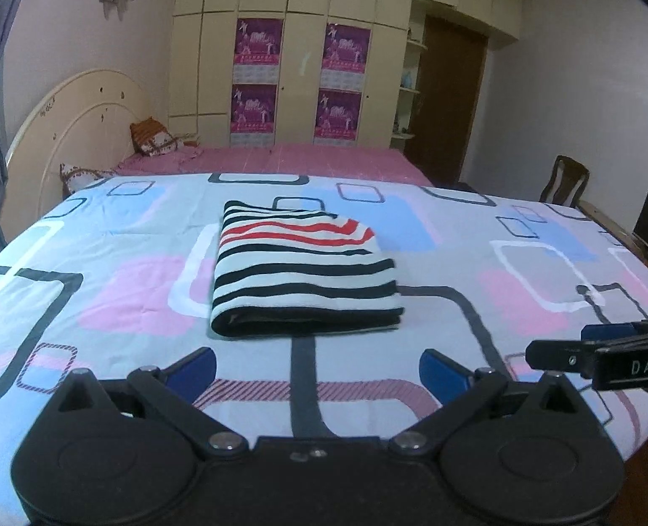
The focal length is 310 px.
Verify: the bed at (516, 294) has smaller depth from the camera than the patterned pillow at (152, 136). Yes.
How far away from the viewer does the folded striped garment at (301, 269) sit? 368 mm.
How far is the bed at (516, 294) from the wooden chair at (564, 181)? 2269 mm.
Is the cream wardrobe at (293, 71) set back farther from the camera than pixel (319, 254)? Yes.
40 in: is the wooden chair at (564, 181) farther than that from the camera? Yes.
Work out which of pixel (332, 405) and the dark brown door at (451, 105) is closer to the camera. Pixel (332, 405).
